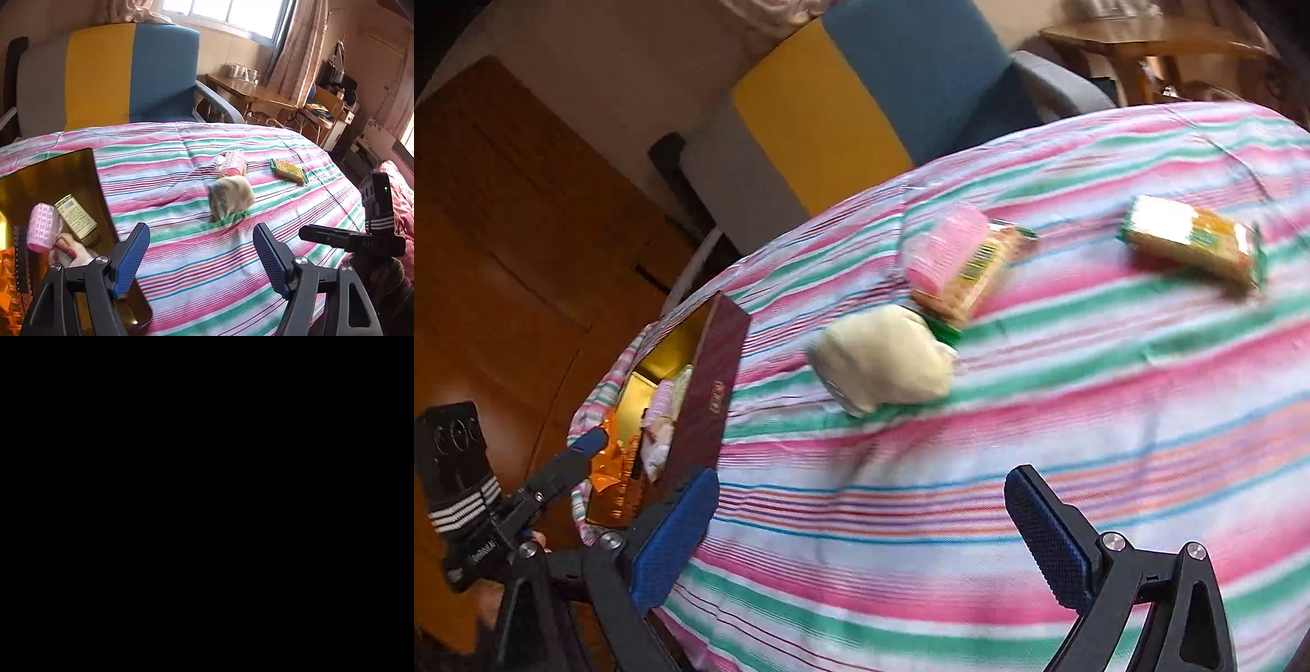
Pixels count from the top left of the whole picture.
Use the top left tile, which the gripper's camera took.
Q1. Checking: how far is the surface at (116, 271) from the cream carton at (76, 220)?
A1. 156 millimeters

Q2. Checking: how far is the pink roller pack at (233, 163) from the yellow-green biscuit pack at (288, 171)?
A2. 174 millimeters

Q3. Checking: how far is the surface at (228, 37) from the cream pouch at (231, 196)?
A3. 1345 millimeters

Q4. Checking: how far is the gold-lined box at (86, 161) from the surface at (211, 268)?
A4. 264 millimeters

